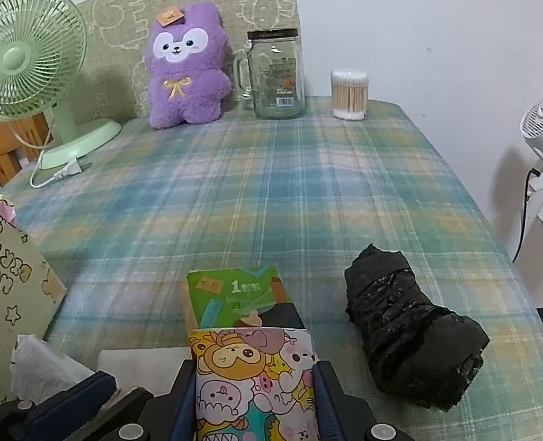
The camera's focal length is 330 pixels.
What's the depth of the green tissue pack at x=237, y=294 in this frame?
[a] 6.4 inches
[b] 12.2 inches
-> [a] 6.4 inches
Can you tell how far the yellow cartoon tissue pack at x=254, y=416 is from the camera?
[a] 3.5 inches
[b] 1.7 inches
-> [a] 3.5 inches
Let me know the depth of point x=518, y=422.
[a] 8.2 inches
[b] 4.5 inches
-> [b] 4.5 inches
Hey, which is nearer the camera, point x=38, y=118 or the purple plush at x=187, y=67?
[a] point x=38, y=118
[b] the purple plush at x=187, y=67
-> [b] the purple plush at x=187, y=67
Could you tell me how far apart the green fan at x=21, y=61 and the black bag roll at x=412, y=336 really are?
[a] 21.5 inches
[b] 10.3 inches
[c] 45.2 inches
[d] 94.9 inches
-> [a] 21.5 inches
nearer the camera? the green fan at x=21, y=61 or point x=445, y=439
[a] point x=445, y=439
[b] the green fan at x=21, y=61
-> [a] point x=445, y=439
